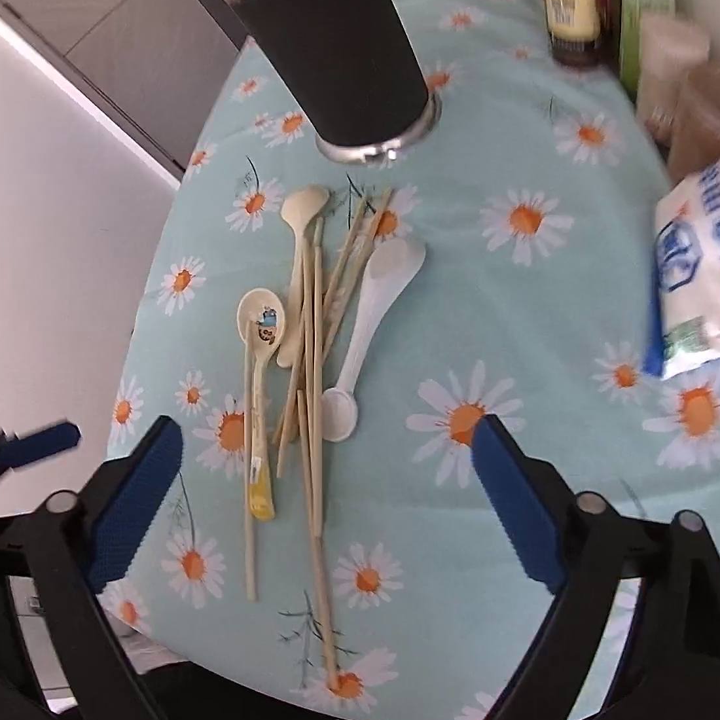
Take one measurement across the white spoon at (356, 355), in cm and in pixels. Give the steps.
True size: about 13.3 cm
Edges: (323, 436), (404, 239)
Size in pixels = sqrt((404 - 323)^2 + (436 - 239)^2) = 213 px
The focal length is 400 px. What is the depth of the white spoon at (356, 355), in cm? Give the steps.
Depth = focal length * true size / size in pixels = 400 * 13.3 / 213 = 25.0 cm
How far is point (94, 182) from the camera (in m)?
1.371
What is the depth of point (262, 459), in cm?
23.7
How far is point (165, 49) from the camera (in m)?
1.102
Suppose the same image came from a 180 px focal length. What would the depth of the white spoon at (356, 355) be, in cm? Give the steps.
Depth = focal length * true size / size in pixels = 180 * 13.3 / 213 = 11.2 cm
